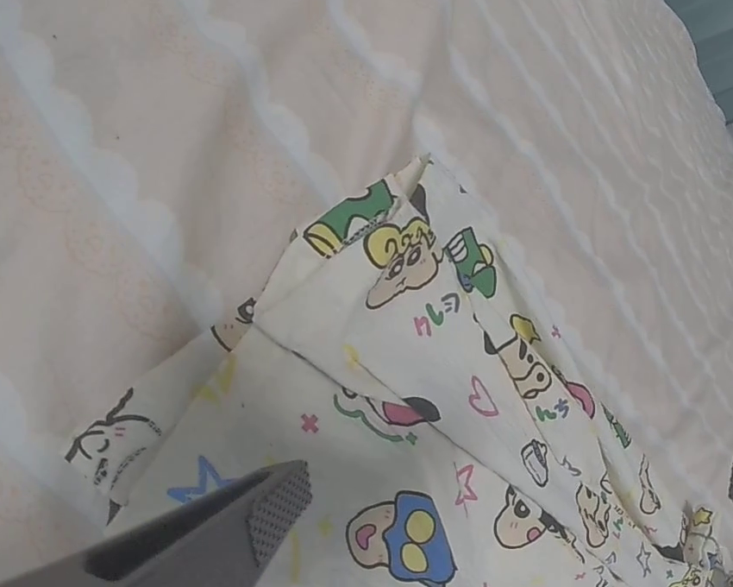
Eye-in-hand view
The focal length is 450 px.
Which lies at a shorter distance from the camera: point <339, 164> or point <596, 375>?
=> point <339, 164>
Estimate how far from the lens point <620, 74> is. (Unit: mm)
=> 452
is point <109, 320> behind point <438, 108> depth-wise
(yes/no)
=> No.
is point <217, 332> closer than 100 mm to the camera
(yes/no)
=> No.
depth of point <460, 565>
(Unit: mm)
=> 189
